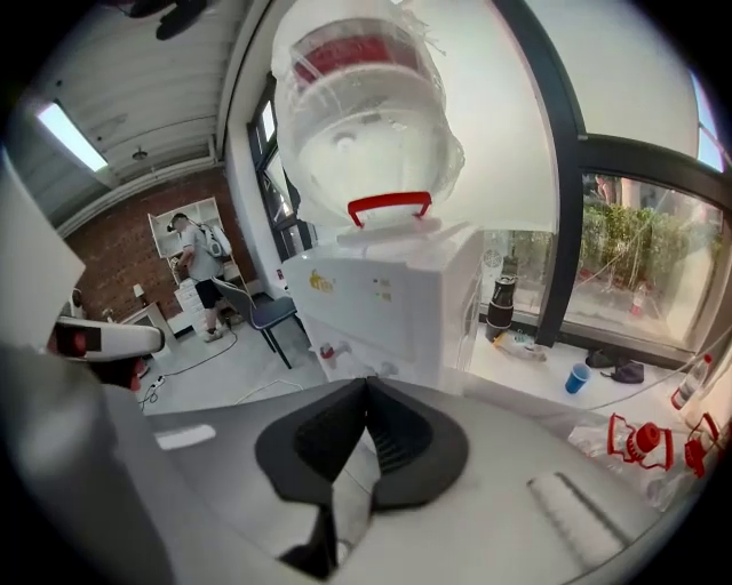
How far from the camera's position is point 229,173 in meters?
1.87

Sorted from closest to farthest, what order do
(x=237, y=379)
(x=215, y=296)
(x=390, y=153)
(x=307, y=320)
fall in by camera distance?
(x=390, y=153), (x=307, y=320), (x=237, y=379), (x=215, y=296)

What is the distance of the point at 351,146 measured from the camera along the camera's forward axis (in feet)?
0.54

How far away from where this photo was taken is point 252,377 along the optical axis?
115.7 centimetres

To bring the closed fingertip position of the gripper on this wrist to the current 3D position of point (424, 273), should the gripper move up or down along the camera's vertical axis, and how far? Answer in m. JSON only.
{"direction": "up", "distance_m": 0.066}

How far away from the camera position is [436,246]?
0.16 m

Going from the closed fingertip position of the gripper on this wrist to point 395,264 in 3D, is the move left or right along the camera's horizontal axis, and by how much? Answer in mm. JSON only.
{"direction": "right", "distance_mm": 31}

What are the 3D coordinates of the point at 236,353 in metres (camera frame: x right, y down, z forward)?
(-1.303, 0.633, 1.457)

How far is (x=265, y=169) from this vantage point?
1726 millimetres

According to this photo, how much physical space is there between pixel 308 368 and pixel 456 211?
132.5 centimetres

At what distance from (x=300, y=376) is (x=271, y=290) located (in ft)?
5.27

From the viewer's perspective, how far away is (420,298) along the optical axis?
12.9 centimetres

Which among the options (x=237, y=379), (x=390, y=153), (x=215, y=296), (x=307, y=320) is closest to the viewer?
(x=390, y=153)

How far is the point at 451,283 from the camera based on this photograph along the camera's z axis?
0.13m

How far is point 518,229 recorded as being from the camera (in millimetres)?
490

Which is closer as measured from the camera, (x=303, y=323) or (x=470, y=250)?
(x=470, y=250)

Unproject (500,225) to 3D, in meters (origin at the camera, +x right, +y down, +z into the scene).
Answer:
(0.516, -0.251, 0.536)

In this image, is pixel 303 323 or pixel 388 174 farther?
pixel 303 323

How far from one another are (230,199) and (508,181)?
3.45 m

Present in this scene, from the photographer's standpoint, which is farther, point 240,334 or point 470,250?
point 240,334

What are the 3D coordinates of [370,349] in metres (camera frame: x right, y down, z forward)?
(0.006, 0.073, 0.210)

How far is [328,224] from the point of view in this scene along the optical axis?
270mm

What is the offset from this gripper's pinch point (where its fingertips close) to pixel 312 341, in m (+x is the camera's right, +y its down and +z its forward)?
(-0.110, 0.059, 0.264)

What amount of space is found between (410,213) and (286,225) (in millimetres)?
1969

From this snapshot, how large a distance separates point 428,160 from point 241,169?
8.471 ft

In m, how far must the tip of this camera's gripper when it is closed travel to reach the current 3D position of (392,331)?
0.07

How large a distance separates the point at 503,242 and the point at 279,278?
240.2 centimetres
